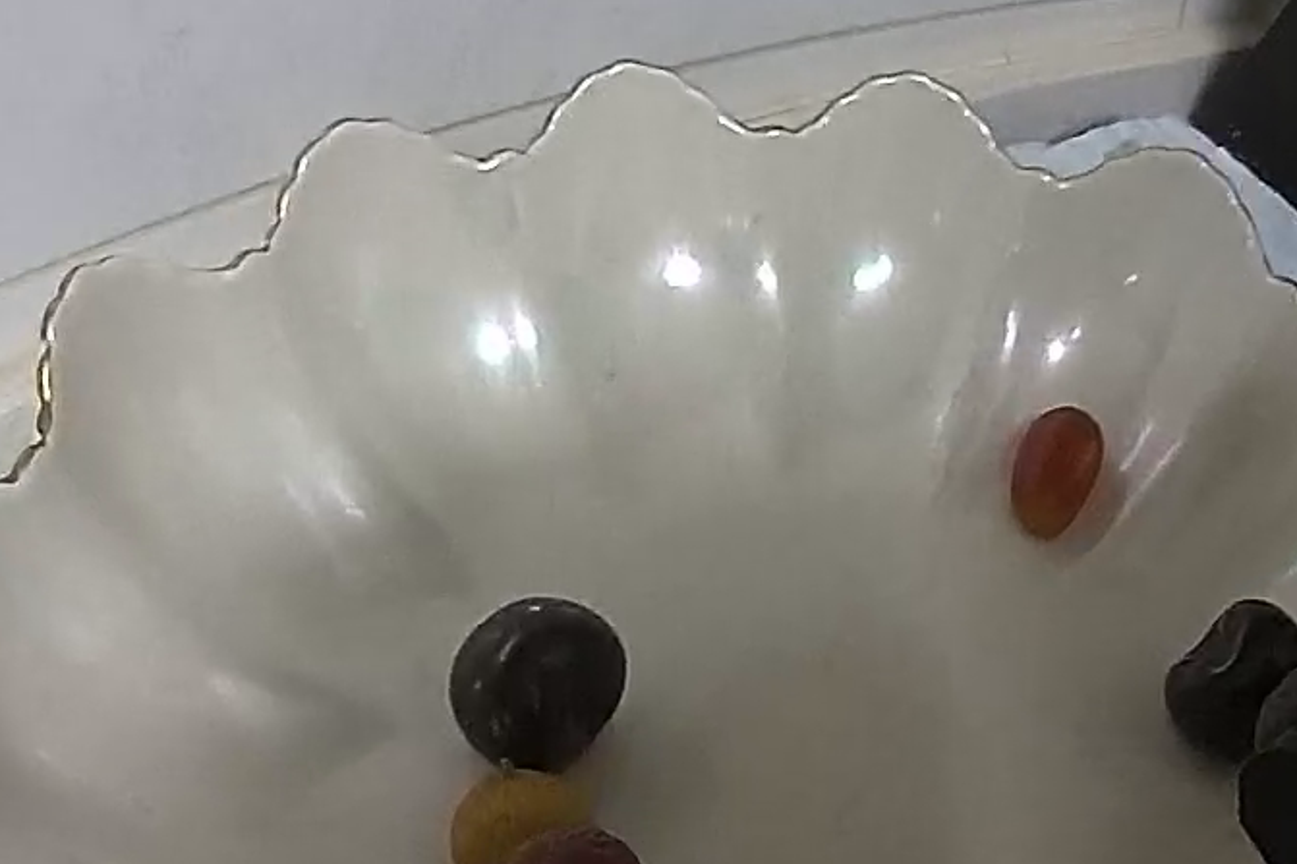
Prompt: For the dark round fruit seen at (x=540, y=669), is its width over 5.2 centimetres?
Response: Nope

